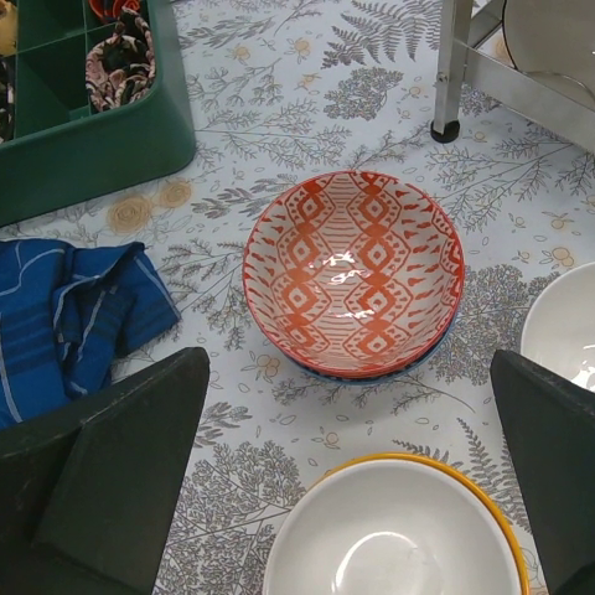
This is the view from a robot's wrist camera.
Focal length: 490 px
Compared to 7 cm, is the red-white patterned bowl at <353, 278> wider? Reply YES or NO.
YES.
Estimate the distance from the camera to the rack leg at <446, 129>. Report lengths in centimetres. Reply in plain English.
From the viewpoint of this photo, the rack leg at <446, 129> is 38 cm away.
From the camera, how far is the white bowl at <394, 526>? Report lengths in centimetres. Reply in plain English.
The camera is separated from the white bowl at <394, 526> by 27 cm.
Tell me how far it is between the red-white patterned bowl at <353, 278> and the rack leg at <446, 129>. Report lengths in centimetres. Reply in plain English.
In the real scene, the red-white patterned bowl at <353, 278> and the rack leg at <446, 129> are separated by 16 cm, point to point.
